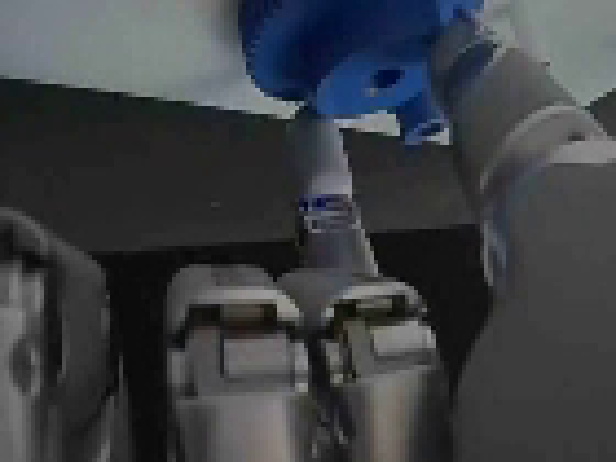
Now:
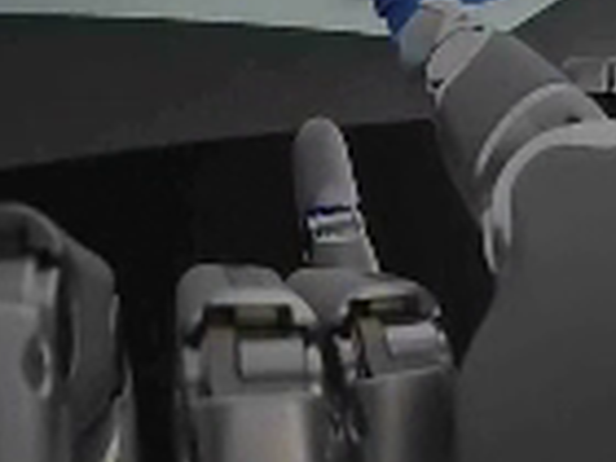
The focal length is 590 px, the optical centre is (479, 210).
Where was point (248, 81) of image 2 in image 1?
[226, 172]
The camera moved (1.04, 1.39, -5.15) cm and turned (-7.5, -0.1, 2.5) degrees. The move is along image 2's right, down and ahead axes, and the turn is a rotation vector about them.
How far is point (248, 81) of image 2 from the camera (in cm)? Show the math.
In image 1: (226, 172)
Lens distortion: too large to triangulate
Estimated depth ≈ 27.4 cm
